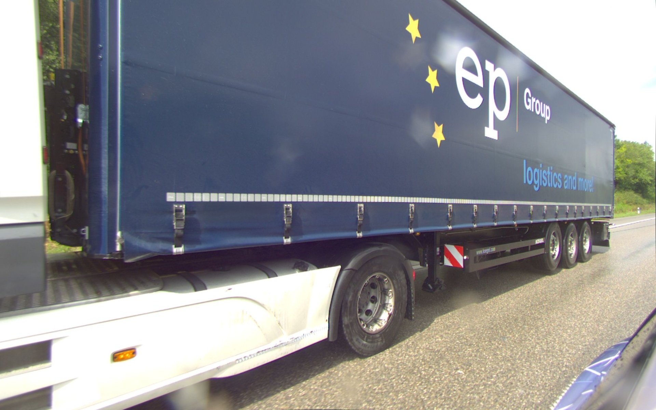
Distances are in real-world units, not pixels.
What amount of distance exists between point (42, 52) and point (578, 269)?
957 centimetres

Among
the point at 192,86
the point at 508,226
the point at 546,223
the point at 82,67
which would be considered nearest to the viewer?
the point at 82,67

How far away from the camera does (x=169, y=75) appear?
2160 mm

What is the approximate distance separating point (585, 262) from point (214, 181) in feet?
32.2

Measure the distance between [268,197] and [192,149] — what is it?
587 mm

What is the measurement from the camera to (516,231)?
699 cm

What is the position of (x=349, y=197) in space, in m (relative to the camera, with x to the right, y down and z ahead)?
(0.22, -0.03, 2.87)

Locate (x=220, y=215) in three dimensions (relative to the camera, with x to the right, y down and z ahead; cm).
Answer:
(-68, 9, 224)

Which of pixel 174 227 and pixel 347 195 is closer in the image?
pixel 174 227

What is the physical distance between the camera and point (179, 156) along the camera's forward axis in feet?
7.02

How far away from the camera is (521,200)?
5686 millimetres

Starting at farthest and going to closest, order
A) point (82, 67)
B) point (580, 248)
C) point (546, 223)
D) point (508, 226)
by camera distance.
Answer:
point (580, 248), point (546, 223), point (508, 226), point (82, 67)

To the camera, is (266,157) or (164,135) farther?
(266,157)

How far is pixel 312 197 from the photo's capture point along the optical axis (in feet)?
8.66

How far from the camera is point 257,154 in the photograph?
243 cm

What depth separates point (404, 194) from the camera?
11.2ft

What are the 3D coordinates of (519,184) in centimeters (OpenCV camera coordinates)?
(311, -25, 540)

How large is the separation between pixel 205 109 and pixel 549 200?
692 centimetres

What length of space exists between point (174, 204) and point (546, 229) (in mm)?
7211

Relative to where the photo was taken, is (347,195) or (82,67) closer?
(82,67)

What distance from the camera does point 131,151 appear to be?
6.40ft

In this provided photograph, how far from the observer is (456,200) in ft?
13.8

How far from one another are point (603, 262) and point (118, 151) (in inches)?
427
